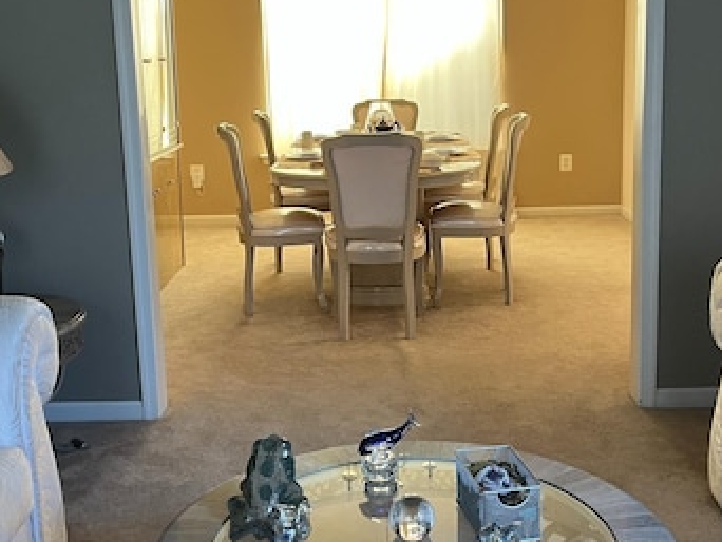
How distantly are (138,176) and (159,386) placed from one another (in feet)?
2.46

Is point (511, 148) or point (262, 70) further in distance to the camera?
point (262, 70)

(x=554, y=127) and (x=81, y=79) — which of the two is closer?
(x=81, y=79)

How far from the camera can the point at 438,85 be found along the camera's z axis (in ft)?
23.8

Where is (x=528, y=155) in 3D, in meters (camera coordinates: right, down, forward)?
(1.17, -0.81, 7.16)

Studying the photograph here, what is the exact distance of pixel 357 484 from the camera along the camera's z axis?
82.3 inches

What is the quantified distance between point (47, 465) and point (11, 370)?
0.93 feet

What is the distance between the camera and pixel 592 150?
7.12m

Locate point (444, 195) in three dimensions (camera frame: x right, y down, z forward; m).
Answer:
(0.45, -0.41, 5.52)

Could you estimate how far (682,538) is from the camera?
2.65 metres

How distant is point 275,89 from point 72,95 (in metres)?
3.88

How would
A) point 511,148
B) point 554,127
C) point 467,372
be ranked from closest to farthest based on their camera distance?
point 467,372
point 511,148
point 554,127

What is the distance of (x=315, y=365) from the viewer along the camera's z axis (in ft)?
13.6

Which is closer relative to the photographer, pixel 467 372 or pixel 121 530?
pixel 121 530

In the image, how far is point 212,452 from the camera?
3.30m

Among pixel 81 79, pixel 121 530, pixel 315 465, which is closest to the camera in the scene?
pixel 315 465

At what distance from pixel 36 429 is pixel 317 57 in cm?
520

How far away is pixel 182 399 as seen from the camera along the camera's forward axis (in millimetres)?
3798

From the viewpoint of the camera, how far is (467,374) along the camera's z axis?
13.1ft

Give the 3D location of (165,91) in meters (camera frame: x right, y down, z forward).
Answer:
(-1.13, -1.04, 5.90)

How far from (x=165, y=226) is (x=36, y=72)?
215cm

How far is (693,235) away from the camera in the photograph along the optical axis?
11.4ft

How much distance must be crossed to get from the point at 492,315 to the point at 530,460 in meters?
2.69
